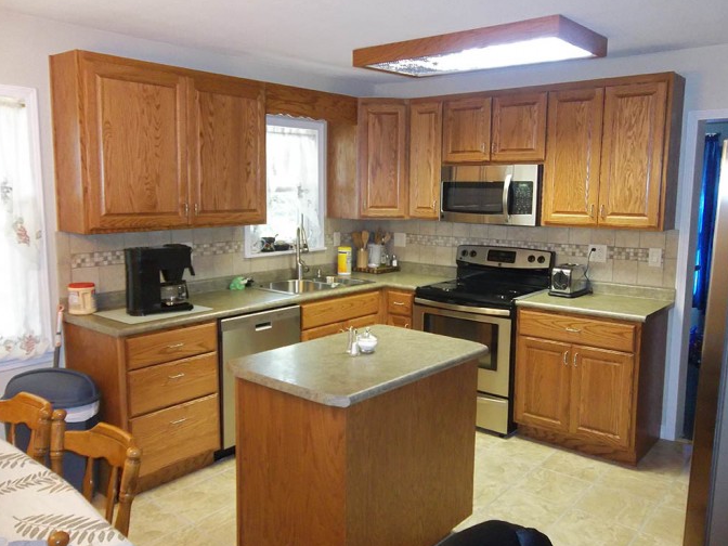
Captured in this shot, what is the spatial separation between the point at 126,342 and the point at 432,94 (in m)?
2.95

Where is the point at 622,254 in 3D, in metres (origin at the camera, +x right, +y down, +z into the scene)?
(1.68, -0.12, 4.11)

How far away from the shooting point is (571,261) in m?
4.34

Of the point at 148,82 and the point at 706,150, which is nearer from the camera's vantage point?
the point at 148,82

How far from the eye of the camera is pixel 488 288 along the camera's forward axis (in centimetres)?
438

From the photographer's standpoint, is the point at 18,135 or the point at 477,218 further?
the point at 477,218

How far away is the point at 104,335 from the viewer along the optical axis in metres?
3.17

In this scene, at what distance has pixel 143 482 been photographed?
3278mm

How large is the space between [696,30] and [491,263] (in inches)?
77.4

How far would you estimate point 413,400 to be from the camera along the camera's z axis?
2487 millimetres

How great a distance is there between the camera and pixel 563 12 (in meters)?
2.85

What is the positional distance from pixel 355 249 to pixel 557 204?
1753 mm

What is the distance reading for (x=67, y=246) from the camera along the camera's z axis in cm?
342

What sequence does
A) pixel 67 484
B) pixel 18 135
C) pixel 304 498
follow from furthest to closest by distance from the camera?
1. pixel 18 135
2. pixel 304 498
3. pixel 67 484

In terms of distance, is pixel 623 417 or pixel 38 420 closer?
pixel 38 420

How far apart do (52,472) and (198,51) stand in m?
2.89

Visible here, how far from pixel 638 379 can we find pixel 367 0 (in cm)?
247

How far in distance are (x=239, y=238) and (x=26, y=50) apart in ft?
5.48

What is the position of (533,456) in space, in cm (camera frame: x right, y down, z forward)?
(101, 110, 380)

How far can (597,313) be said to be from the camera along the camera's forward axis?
3.61 metres

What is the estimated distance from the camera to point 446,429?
2676 millimetres

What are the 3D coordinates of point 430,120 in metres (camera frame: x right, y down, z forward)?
(0.48, -1.09, 4.54)

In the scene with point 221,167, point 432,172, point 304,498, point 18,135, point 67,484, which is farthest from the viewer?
point 432,172
